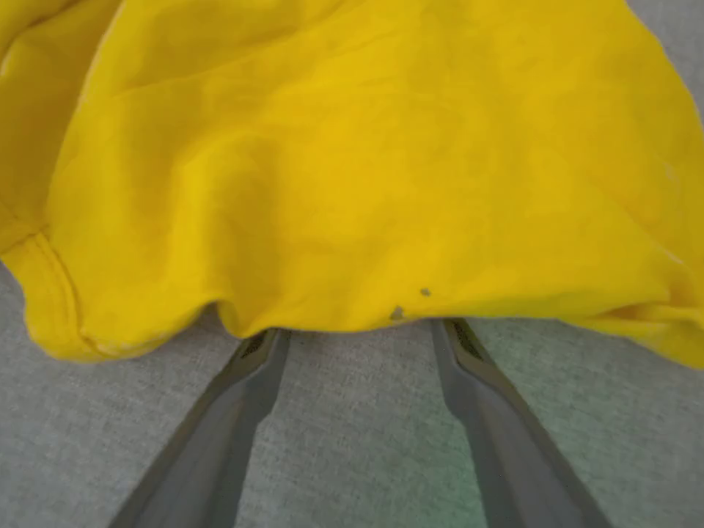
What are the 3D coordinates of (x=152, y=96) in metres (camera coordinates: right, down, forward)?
(-0.052, -0.044, 0.094)

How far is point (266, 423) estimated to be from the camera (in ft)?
0.31

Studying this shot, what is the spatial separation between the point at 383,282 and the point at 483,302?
0.03 meters

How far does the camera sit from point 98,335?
0.281 ft

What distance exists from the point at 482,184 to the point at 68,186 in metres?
0.11

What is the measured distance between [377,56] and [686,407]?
0.444 feet

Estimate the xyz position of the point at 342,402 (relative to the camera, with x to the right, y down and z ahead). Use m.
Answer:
(-0.002, 0.036, 0.095)

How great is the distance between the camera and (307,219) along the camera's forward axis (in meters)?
0.10

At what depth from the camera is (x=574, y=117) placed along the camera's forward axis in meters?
0.10

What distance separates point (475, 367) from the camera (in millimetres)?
79

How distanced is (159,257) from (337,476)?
0.07 metres

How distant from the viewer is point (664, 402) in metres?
0.10

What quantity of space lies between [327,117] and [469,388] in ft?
0.26

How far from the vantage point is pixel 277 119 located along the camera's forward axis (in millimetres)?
102

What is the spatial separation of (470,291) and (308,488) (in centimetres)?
6.4

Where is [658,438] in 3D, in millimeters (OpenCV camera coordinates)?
(86, 49, 97)

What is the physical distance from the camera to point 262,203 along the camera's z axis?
95 millimetres

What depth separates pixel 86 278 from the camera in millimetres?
90
